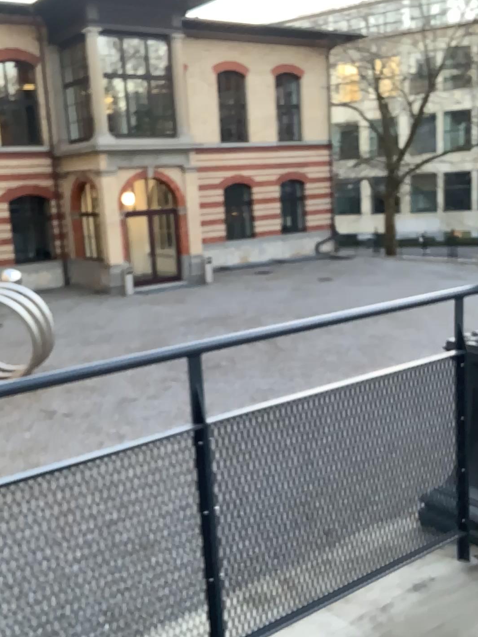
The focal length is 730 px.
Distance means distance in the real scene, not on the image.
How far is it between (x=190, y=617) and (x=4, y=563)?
0.57 m

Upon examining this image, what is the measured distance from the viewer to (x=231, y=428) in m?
1.96

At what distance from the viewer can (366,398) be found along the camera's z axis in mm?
2270

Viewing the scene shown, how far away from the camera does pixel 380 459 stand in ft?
7.66

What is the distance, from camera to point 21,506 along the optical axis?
64.1 inches

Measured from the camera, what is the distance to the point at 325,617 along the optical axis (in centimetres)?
233

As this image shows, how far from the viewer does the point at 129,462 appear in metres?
1.78

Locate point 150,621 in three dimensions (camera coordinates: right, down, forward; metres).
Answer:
(-0.23, 0.78, 1.88)

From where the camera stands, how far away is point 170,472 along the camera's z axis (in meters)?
1.86

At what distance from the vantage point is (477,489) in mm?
2716

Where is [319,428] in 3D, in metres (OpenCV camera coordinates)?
(0.24, 0.33, 2.16)

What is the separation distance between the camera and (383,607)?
2384mm

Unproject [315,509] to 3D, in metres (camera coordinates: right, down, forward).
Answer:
(0.23, 0.58, 2.19)
